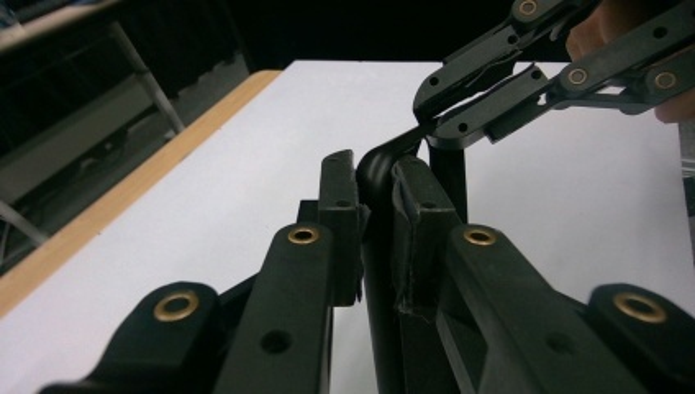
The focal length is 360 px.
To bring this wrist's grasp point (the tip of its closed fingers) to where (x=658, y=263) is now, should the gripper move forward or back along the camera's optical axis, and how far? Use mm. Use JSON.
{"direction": "forward", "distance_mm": 127}

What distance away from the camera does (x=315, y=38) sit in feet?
4.683

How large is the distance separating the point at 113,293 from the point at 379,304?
1.031ft

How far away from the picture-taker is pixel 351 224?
0.085 meters

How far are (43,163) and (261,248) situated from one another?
1582mm

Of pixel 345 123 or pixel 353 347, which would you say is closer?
pixel 353 347

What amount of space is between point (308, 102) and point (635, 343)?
0.479 m

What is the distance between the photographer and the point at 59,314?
316mm

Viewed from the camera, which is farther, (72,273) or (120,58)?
(120,58)

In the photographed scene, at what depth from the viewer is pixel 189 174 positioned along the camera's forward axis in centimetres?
43.3

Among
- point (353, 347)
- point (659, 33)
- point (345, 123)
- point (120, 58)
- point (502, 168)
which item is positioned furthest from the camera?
point (120, 58)

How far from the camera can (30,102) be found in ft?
4.889

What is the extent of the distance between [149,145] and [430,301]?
2.122 meters

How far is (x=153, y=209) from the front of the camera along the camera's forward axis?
0.398 m

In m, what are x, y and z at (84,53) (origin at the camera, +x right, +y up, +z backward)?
(-1.190, 0.651, -1.596)

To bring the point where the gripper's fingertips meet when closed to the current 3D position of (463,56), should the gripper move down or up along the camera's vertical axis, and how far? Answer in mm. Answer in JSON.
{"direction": "up", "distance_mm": 45}

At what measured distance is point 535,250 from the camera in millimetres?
261

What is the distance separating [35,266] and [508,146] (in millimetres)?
528

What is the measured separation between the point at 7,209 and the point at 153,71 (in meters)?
1.080

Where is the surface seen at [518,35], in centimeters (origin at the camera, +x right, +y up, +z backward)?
(6.5, 6.1, -13.3)

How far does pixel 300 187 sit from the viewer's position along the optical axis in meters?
0.370

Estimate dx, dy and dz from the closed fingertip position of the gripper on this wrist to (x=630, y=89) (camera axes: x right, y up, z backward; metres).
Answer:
(0.090, 0.031, -0.010)

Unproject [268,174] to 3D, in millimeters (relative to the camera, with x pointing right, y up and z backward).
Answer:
(-88, 25, -397)

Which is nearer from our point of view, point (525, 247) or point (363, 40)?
point (525, 247)

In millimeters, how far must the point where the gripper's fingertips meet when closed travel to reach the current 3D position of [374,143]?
294

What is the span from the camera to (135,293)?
315 millimetres

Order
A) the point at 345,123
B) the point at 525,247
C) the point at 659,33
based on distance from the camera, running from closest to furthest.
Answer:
the point at 659,33
the point at 525,247
the point at 345,123
